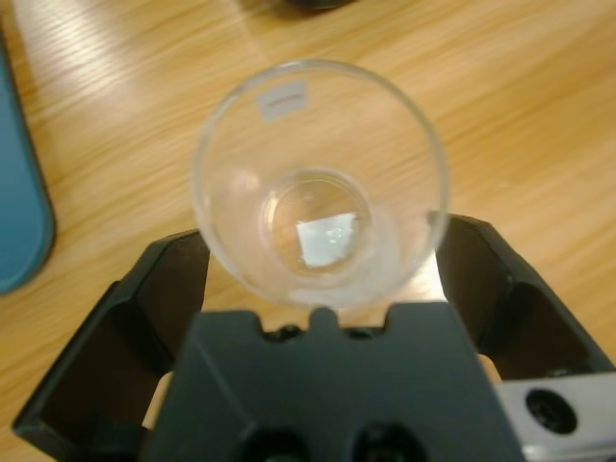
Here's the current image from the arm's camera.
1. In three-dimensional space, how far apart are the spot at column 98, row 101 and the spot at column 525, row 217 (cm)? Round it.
26
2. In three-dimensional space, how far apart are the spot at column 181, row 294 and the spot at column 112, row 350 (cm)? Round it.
3
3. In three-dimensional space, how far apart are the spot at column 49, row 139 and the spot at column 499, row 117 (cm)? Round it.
26
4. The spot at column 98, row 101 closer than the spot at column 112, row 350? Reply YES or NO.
NO
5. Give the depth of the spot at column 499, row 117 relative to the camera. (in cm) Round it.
17
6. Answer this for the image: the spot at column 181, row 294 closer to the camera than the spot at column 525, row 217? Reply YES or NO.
YES
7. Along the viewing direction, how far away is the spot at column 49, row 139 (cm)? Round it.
16
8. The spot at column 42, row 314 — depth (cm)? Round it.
15
